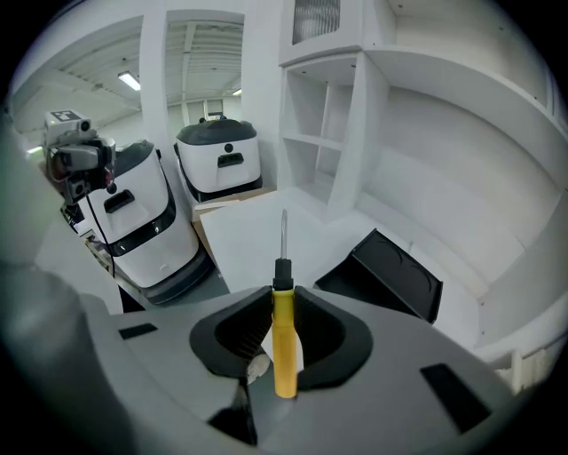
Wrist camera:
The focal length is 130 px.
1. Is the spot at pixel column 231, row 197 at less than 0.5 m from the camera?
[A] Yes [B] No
B
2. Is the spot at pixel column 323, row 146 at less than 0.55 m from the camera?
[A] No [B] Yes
B
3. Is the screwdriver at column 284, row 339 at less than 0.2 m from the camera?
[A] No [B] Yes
B
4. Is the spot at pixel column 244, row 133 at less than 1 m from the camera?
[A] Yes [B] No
A
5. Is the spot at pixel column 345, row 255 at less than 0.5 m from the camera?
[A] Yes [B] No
A
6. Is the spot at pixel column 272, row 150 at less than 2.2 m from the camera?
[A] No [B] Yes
B
